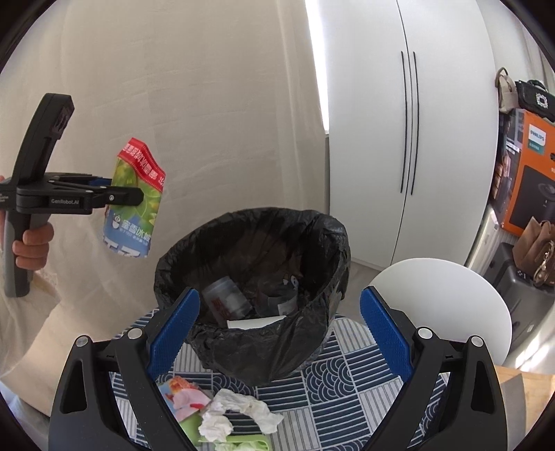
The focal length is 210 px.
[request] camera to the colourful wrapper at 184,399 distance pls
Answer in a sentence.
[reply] Measured from the camera, the colourful wrapper at 184,399 is 21.1 centimetres away.
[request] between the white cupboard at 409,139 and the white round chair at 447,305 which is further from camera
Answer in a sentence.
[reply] As for the white cupboard at 409,139 and the white round chair at 447,305, the farther away is the white cupboard.
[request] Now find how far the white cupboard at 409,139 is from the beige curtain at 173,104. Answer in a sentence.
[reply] The beige curtain at 173,104 and the white cupboard at 409,139 are 105.3 centimetres apart.
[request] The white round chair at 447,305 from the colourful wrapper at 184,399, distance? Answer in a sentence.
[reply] The white round chair at 447,305 and the colourful wrapper at 184,399 sit about 50.5 centimetres from each other.
